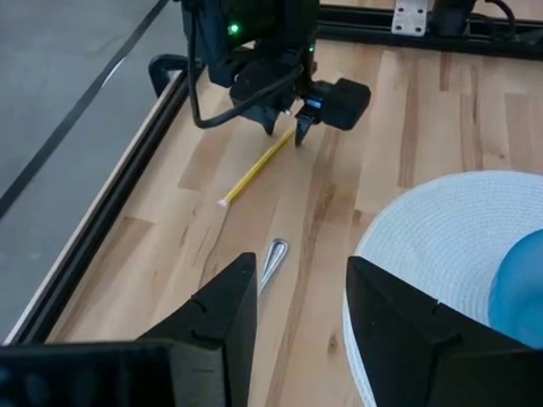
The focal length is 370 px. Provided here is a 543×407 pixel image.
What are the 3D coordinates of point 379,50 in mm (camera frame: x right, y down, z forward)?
(172, -244, 582)

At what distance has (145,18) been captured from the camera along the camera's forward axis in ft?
7.436

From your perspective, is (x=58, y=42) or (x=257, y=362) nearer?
(x=257, y=362)

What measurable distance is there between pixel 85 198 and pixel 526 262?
5.151 ft

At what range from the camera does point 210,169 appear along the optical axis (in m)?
0.471

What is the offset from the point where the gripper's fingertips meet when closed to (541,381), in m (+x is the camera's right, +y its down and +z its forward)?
(0.019, -0.001, -0.070)

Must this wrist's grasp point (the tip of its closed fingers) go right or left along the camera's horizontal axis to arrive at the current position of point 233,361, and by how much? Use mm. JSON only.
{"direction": "left", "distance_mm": 18}

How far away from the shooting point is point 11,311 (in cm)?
127.8

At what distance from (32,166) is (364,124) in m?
1.685

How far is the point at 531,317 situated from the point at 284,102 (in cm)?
31.4

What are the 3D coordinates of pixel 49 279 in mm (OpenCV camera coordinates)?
(-235, 81, 384)

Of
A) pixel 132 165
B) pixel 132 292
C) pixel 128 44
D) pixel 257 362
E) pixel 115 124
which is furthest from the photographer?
pixel 128 44

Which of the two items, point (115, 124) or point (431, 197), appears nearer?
point (431, 197)

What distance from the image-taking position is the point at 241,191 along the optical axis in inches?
17.67

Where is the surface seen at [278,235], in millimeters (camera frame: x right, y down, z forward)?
(8, 36, 411)

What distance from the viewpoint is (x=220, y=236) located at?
0.416 metres

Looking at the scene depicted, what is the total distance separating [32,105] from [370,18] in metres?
1.923

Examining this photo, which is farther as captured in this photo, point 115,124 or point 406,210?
point 115,124

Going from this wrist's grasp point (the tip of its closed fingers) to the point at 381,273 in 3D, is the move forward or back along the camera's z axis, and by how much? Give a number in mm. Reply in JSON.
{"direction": "back", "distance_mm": 17}

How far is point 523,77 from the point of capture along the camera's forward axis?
52.5cm

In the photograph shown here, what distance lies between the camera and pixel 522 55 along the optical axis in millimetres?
543

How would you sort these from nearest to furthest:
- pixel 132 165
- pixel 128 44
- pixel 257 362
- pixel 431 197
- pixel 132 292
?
1. pixel 257 362
2. pixel 132 292
3. pixel 431 197
4. pixel 132 165
5. pixel 128 44

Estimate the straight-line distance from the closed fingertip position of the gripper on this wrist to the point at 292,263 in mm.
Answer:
285

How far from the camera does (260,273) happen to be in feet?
1.269

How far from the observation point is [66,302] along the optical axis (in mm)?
383

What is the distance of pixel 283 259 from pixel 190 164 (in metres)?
0.183

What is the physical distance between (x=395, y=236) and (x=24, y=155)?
185.8 centimetres
